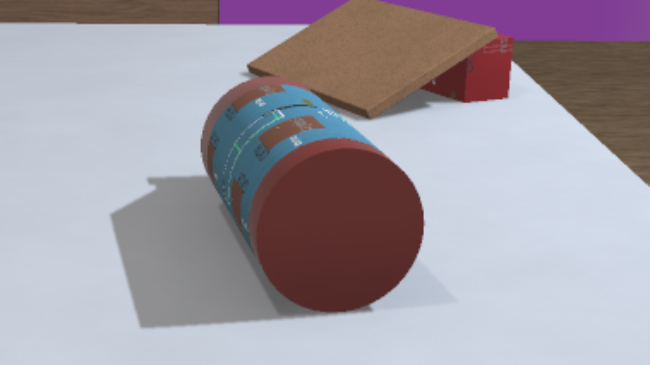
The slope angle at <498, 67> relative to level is 90°.
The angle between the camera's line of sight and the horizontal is 16°.
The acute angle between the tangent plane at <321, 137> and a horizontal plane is 7°.
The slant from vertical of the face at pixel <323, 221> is 0°.
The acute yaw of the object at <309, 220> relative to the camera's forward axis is 15°.
